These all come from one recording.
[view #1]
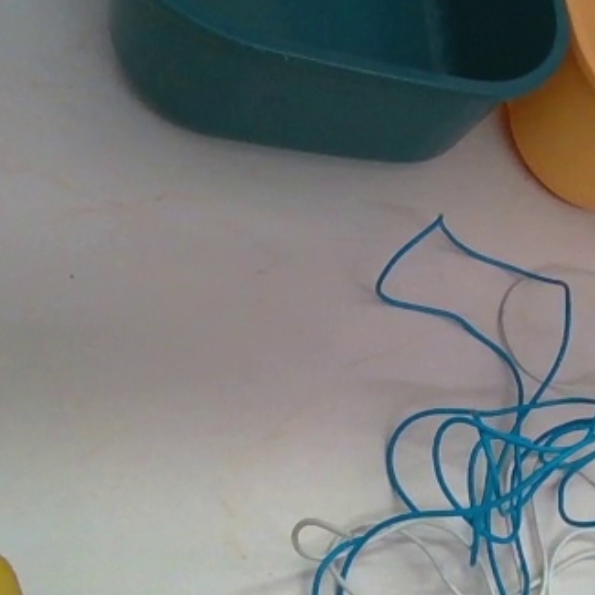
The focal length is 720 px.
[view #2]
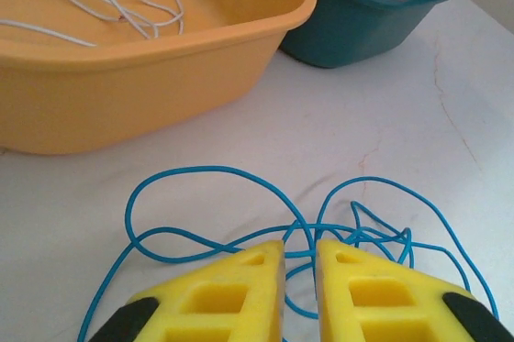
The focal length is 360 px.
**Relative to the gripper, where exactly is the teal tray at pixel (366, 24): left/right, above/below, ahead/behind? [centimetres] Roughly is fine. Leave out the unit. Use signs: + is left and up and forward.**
[-4, 3, 15]

